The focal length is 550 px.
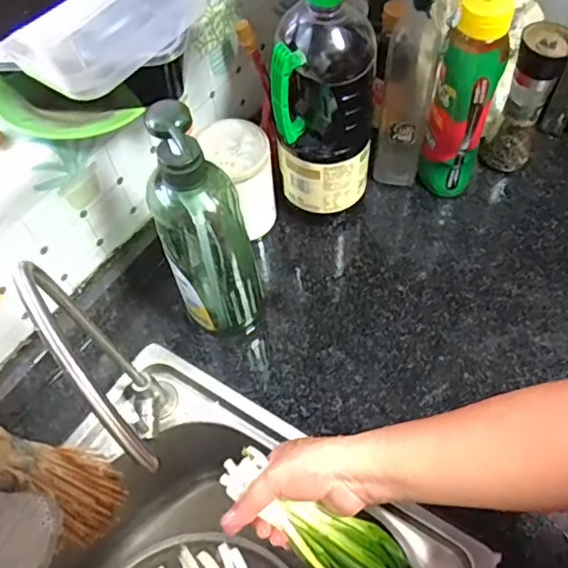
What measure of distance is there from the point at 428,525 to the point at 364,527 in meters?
0.085

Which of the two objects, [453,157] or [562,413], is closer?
[562,413]

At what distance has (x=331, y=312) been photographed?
2.039 ft

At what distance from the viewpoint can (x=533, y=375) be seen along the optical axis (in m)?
0.568

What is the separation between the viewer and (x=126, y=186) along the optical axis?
0.586 metres

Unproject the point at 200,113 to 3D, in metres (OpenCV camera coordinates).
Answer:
(-0.090, -0.189, 0.621)

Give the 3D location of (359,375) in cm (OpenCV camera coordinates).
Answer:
(8.2, 9.7, 58.1)

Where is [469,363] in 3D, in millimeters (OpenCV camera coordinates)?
(201, 86, 579)

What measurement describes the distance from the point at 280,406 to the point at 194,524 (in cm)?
22.9

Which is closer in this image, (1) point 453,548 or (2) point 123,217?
(1) point 453,548

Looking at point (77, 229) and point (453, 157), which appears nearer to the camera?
point (77, 229)

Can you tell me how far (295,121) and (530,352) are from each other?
13.97 inches

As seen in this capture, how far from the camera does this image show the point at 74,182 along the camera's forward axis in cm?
52.0

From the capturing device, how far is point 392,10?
60.4 cm

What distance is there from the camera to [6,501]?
298 mm

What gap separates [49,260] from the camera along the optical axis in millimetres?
542

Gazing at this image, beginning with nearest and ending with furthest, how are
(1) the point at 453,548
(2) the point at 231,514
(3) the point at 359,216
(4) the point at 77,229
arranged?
(2) the point at 231,514
(1) the point at 453,548
(4) the point at 77,229
(3) the point at 359,216

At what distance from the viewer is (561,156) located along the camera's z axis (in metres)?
0.725

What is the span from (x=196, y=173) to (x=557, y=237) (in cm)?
46.3

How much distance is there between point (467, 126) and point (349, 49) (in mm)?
170

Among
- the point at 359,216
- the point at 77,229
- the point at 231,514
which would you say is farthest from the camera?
the point at 359,216

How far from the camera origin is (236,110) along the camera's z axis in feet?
2.275

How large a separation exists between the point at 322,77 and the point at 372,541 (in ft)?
1.368
